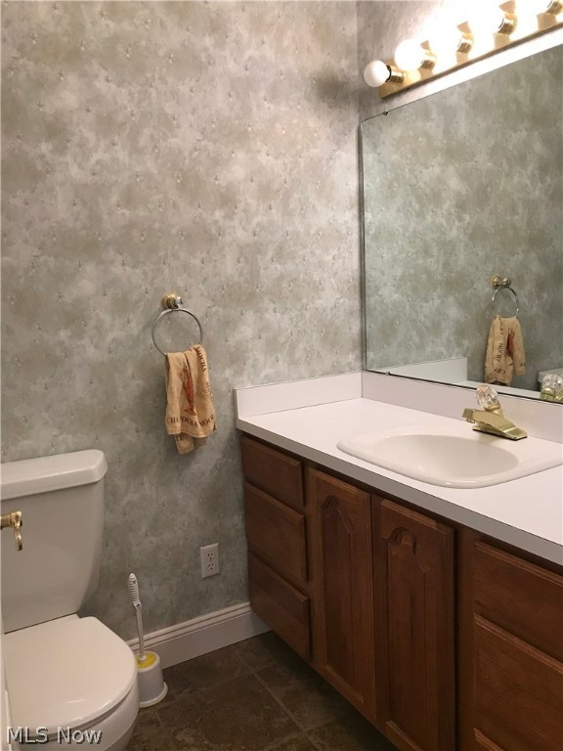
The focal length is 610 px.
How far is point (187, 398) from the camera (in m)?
1.927
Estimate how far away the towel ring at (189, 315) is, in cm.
193.7
